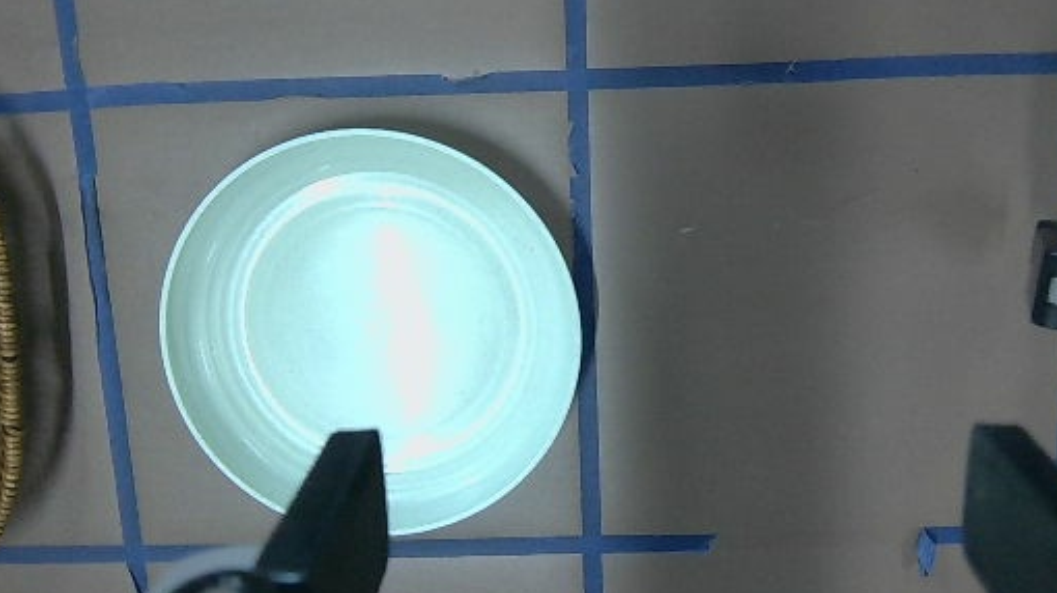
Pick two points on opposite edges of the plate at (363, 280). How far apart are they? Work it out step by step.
Real size ≈ 19.8 cm
Opposite edges: (165, 288), (578, 368)
Apparent size = √((578 − 165)² + (368 − 288)²) = 421 px
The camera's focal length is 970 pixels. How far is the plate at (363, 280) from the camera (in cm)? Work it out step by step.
Distance from the camera = focal length × real size ÷ apparent size = 970 × 19.8 ÷ 421 = 45.6 cm
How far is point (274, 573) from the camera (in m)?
0.11
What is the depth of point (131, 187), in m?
0.46
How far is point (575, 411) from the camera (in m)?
0.48
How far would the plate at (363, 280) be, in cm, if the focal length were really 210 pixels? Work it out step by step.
Distance from the camera = focal length × real size ÷ apparent size = 210 × 19.8 ÷ 421 = 9.9 cm
